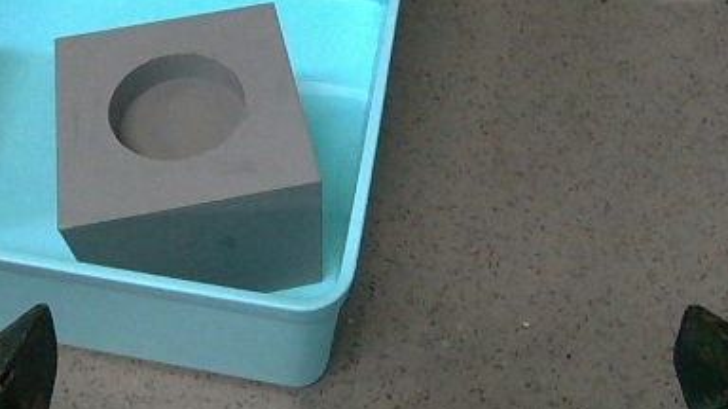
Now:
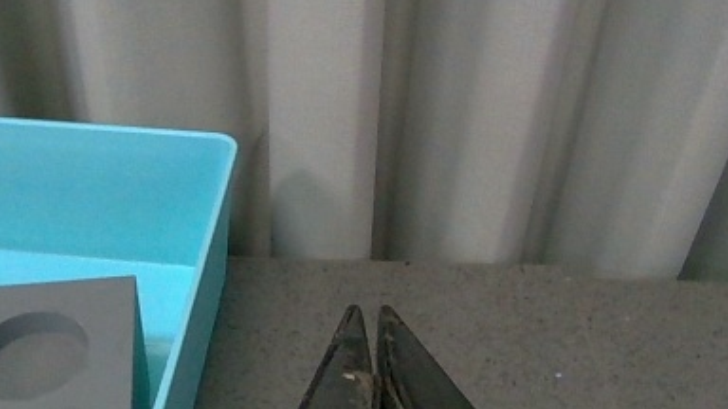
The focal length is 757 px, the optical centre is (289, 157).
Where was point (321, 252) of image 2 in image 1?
out of view
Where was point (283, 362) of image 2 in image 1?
[460, 112]
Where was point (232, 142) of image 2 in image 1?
out of view
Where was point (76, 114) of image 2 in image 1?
out of view
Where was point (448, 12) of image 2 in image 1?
out of view
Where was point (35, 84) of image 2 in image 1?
out of view
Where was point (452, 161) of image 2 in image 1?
out of view
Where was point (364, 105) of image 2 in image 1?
out of view
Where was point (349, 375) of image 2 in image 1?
on the gripper
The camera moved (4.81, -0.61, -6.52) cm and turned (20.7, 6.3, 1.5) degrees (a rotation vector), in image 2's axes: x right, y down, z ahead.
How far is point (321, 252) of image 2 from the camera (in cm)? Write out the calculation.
Match in image 1: out of view, so can't triangulate
Depth ~ 50.8 cm
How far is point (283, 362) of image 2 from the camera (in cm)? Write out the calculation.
Match in image 1: (460, 112)
Lens distortion: small
Corrected for the turn = (460, 112) rotated by (-20.7, -6.3, -1.5) degrees = (381, 388)
Parallax in x = 381 - 283 = 98 px
Pixels from centre = 381 - 289 = 92 px
Depth = (focal length * move right - pixels from centre * move ahead) / parallax = (757 * 4.81 - 92 * (-6.52)) / 98 = (3641.17 - (-599.84)) / 98 = 4241.01 / 98 = 43.3 cm
